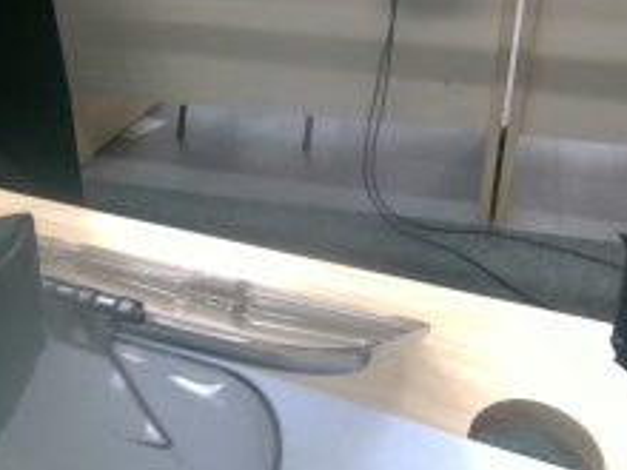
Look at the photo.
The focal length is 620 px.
checking depth order, the spot at 24,329 or the spot at 223,29 nearer the camera?
a: the spot at 24,329
b: the spot at 223,29
Answer: a
checking depth order, the spot at 81,300 or the spot at 423,223 nearer the camera?
a: the spot at 81,300
b: the spot at 423,223
Answer: a
checking depth order, the spot at 360,235 or the spot at 451,300 nearer the camera?
a: the spot at 451,300
b: the spot at 360,235
Answer: a
How much distance separates the camera from the spot at 608,232?
a: 2.38 m
b: 1.46 m
Answer: b
how far between the spot at 608,232 and the spot at 24,329
a: 0.92 m
b: 2.61 m
c: 1.55 m
Answer: c
how far away is the spot at 423,223 from the spot at 451,300
a: 2.36 m
b: 9.17 m
c: 1.20 m
d: 4.65 m
Answer: c
